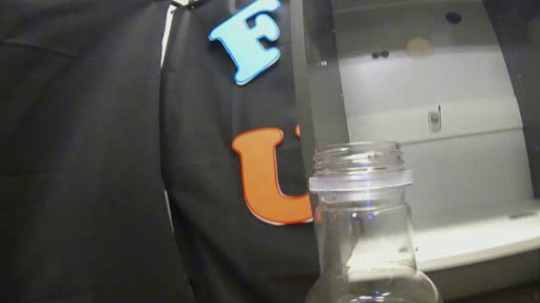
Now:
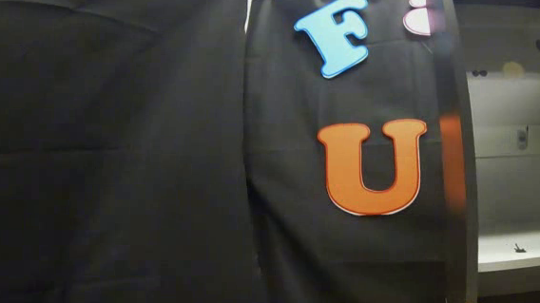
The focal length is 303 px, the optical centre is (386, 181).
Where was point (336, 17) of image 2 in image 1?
[248, 22]
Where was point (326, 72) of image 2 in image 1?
[239, 79]
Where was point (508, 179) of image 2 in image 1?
[423, 166]
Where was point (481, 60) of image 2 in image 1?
[382, 40]
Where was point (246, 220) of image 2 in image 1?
[173, 238]
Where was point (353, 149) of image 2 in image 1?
[267, 155]
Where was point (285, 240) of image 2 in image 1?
[213, 256]
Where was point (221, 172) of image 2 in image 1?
[142, 190]
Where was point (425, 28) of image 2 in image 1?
hidden
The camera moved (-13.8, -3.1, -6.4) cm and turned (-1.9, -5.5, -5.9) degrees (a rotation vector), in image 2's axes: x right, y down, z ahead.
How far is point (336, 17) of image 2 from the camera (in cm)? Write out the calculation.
Same point in image 1: (248, 22)
Lens distortion: too large to triangulate
Depth ≈ 87.8 cm
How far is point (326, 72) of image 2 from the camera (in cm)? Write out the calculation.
Same point in image 1: (239, 79)
Lens distortion: too large to triangulate
Depth ≈ 87.1 cm
